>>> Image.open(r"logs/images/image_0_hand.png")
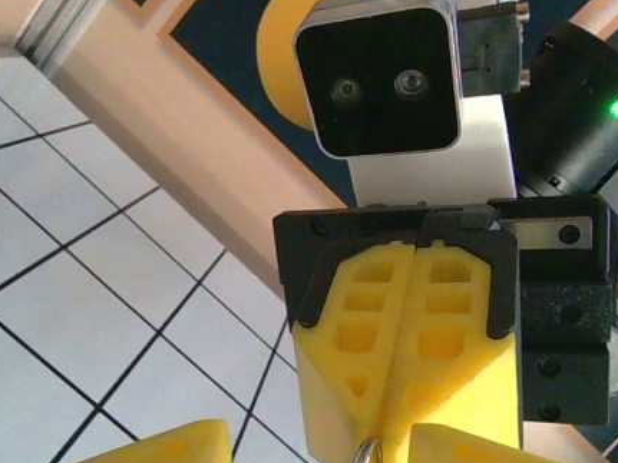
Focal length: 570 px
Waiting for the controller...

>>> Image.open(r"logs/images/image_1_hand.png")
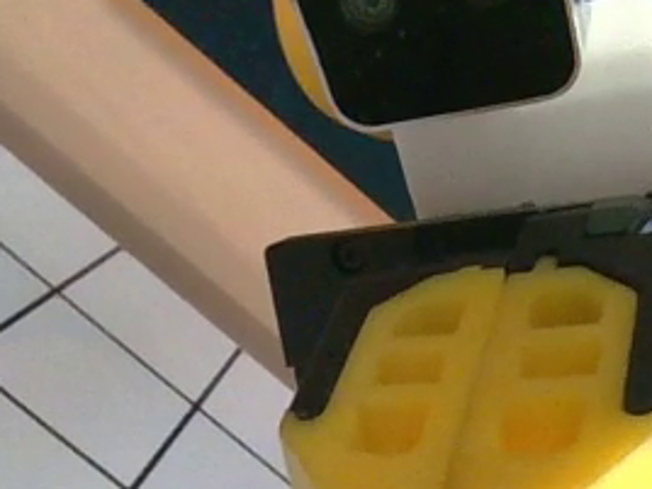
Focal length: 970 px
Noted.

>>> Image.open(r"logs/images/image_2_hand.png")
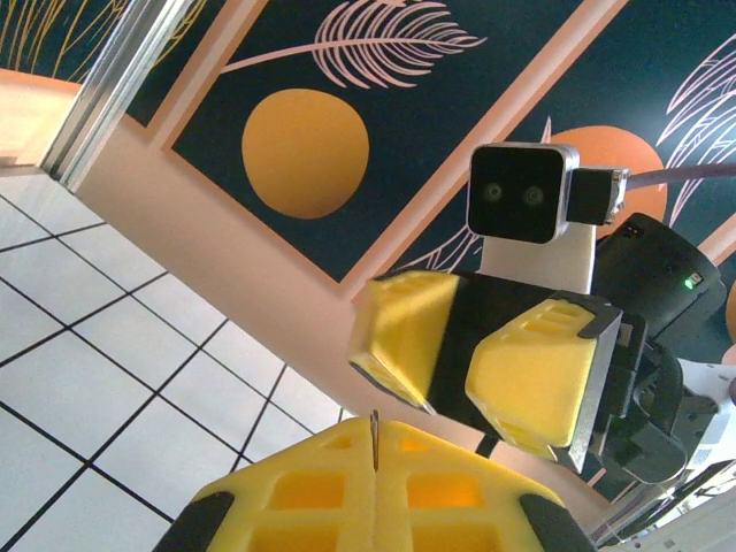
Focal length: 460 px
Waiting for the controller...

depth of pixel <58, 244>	494 mm
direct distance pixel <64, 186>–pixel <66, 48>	203 mm
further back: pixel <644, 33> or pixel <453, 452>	pixel <644, 33>
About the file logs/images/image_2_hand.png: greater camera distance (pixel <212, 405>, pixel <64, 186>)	pixel <64, 186>
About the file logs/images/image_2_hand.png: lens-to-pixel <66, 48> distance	522 mm
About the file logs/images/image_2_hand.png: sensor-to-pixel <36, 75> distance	511 mm
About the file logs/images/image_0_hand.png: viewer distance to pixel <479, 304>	127 mm
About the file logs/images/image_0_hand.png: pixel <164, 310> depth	481 mm
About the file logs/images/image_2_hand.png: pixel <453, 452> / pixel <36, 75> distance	638 mm
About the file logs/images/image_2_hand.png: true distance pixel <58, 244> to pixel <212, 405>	247 mm
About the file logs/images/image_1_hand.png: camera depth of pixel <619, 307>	125 mm
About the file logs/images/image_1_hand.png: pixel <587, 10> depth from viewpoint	156 mm
